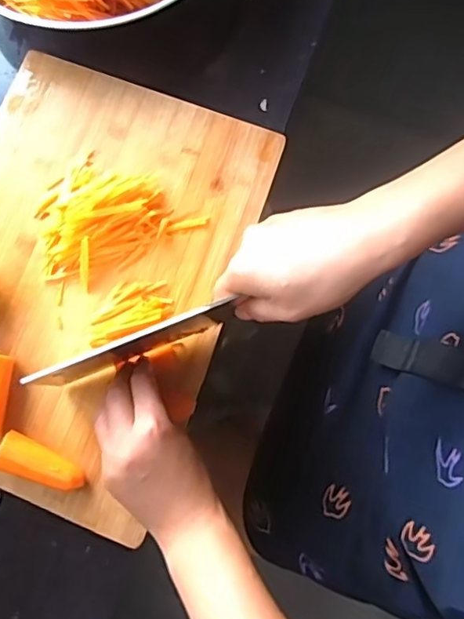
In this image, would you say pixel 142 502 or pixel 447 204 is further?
pixel 142 502

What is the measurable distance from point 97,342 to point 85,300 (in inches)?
1.59

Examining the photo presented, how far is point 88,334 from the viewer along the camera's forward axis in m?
0.472

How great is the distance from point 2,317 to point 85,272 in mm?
84

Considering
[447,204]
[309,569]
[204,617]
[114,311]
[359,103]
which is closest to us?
[447,204]

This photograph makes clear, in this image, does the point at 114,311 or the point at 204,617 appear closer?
the point at 204,617

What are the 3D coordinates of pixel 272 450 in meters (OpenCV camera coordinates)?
(0.039, 0.140, 0.607)

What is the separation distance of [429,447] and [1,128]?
46.0 cm

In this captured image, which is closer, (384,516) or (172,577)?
(172,577)

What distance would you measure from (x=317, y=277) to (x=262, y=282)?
3.6 centimetres

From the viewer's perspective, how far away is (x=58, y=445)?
0.462 metres

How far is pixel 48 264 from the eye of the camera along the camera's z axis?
47.2cm

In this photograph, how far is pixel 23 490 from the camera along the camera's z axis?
45.4 centimetres

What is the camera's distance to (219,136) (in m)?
0.495

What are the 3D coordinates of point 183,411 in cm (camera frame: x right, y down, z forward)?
(-4.2, 7.9, 46.6)

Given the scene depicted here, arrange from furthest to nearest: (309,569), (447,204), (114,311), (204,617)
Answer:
(309,569)
(114,311)
(204,617)
(447,204)

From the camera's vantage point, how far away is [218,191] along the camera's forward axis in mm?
489

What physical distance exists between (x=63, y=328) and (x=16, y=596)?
22.4 cm

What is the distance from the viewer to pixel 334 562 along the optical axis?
541 mm

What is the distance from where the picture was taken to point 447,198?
0.316m

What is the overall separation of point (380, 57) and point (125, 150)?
140.0cm

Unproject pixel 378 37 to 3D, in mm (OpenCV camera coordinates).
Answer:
(432, -816, 1547)

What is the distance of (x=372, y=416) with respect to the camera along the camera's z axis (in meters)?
0.548
